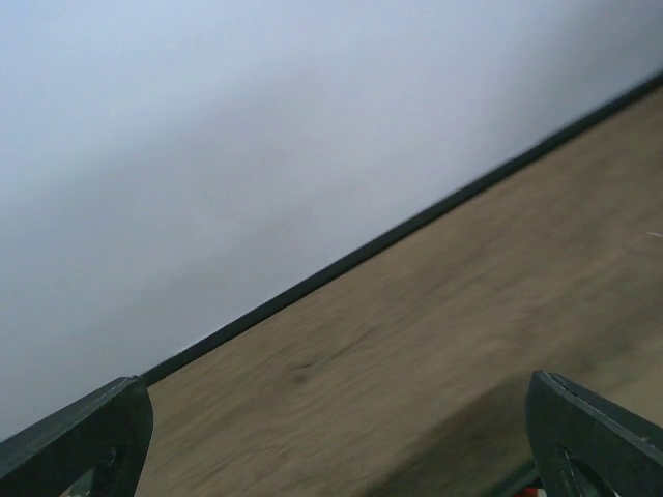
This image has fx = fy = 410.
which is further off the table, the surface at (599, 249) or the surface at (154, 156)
the surface at (154, 156)
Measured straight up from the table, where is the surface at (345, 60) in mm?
241mm
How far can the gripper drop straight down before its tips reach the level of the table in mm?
334mm
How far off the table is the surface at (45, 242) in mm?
222mm
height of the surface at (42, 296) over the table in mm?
174mm
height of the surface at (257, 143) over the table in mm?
208mm
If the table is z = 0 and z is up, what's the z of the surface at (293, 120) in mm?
212mm
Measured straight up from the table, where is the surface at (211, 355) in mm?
0mm
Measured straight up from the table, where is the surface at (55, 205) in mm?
247mm
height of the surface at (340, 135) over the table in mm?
170mm
